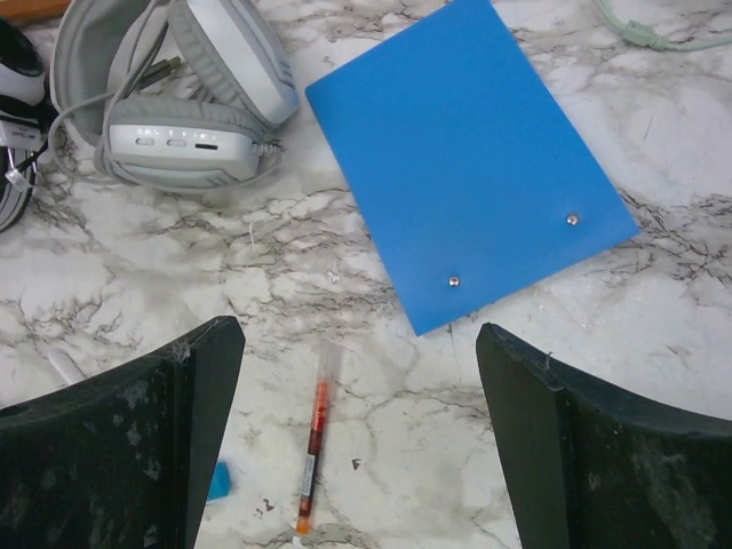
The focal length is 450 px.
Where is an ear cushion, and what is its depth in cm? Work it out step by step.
Position in the image: (199, 52)
Opposite edges: (199, 79), (223, 63)
Apparent size = sqrt((223 - 199)**2 + (79 - 63)**2) = 29 px
Physical size ~ 2.1 cm
Distance = focal length * physical size / apparent size = 450 * 2.1 / 29 = 32.6 cm
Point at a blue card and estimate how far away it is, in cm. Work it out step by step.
Position in the image: (482, 193)
Opposite edges: (358, 205), (560, 110)
Apparent size = sqrt((560 - 358)**2 + (205 - 110)**2) = 223 px
Physical size ~ 15.9 cm
Distance = focal length * physical size / apparent size = 450 * 15.9 / 223 = 32.1 cm
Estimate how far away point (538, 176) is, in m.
0.308
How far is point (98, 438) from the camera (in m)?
0.080
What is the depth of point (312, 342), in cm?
35.2
